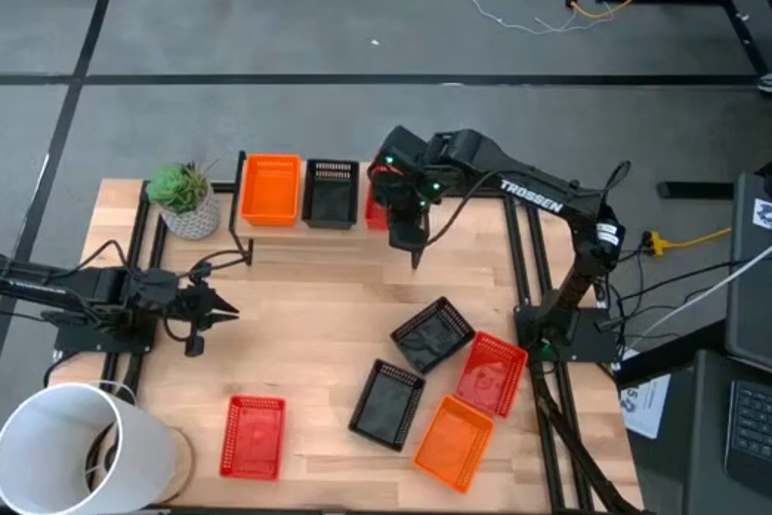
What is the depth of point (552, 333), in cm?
92.3
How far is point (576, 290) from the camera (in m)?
0.814
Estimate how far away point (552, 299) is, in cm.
91.5
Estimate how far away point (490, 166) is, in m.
0.666
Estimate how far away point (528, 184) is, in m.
0.663
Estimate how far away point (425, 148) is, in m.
0.719
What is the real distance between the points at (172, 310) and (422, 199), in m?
0.486
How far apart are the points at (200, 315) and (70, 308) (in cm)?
24.8
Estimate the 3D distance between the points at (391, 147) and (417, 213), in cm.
15.8
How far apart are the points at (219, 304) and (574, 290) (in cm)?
65.2
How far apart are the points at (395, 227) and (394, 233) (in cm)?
1.1
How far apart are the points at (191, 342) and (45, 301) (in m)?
0.279
